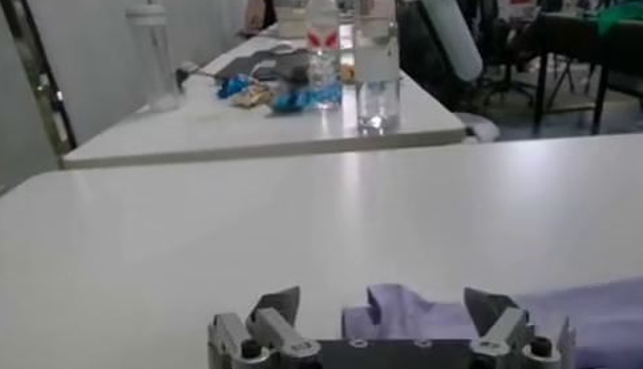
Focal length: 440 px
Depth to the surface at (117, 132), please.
77.2 cm

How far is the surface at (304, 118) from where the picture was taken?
74.5 cm

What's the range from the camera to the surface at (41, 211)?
49.5 cm

